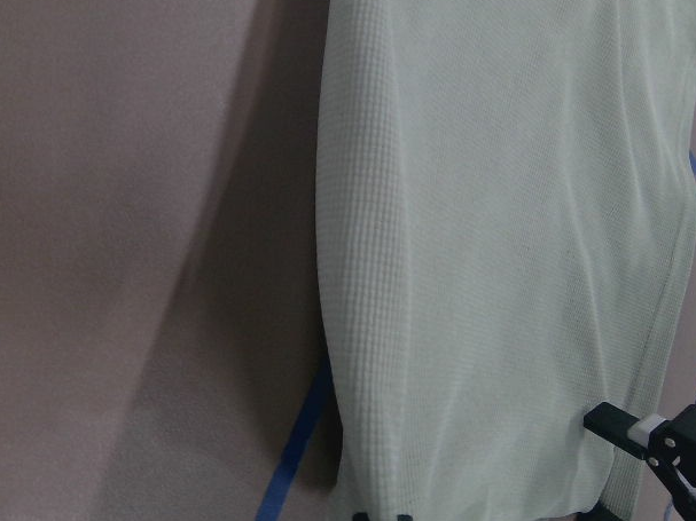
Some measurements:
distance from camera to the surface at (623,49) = 32.6 centimeters
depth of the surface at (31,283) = 15.0 centimeters
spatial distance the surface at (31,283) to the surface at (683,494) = 31.4 centimeters
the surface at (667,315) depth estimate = 39.1 centimeters
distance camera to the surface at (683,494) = 27.6 centimeters
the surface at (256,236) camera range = 19.2 centimeters
